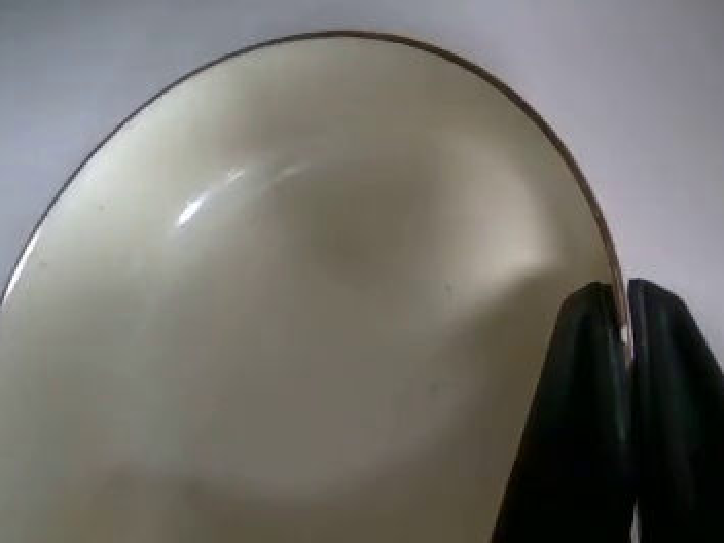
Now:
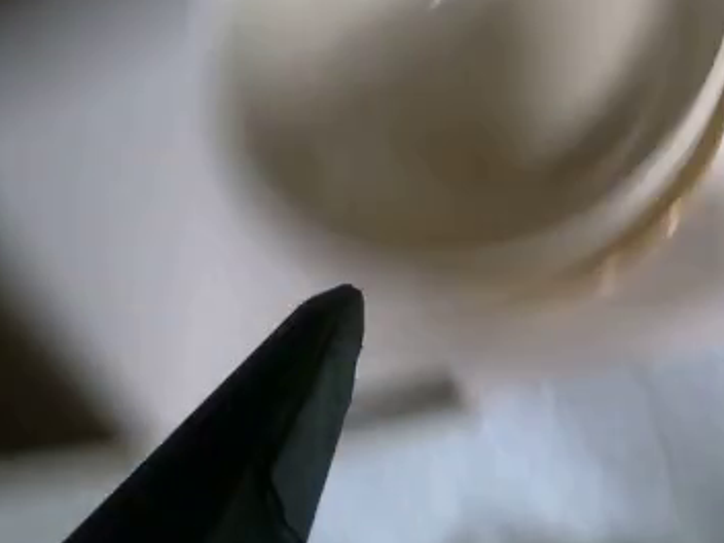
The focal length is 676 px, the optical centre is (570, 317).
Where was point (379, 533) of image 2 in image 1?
out of view
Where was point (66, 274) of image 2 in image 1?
out of view
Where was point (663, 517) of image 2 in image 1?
out of view
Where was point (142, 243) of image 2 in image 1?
out of view
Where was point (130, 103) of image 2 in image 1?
out of view
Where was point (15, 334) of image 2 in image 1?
out of view
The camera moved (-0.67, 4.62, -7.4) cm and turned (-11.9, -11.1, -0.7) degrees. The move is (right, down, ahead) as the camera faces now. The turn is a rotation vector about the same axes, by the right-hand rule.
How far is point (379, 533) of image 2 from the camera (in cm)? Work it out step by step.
In image 1: out of view, so can't triangulate
Depth ≈ 72.2 cm
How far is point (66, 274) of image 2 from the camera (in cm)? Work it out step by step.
In image 1: out of view, so can't triangulate
Depth ≈ 30.9 cm
